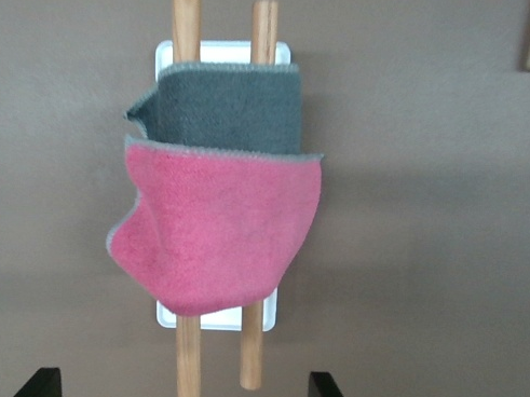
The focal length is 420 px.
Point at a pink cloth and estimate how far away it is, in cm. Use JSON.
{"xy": [212, 234], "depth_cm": 23.2}
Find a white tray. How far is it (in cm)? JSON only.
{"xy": [214, 51], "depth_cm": 33.1}
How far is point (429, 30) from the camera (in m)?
0.33
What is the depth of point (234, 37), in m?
0.34
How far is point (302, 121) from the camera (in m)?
0.35
